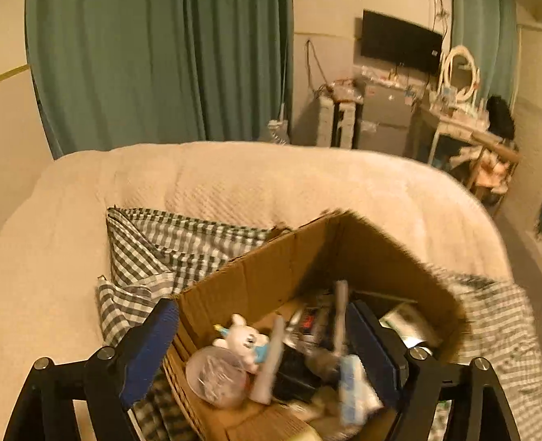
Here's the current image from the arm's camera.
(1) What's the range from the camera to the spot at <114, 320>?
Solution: 261 mm.
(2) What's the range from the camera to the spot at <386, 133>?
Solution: 1711 mm.
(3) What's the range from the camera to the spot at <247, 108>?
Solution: 2186 mm.
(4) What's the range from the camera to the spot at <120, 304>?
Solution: 300 mm.
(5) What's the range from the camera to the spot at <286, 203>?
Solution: 463 mm.
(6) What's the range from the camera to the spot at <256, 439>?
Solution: 163 mm.
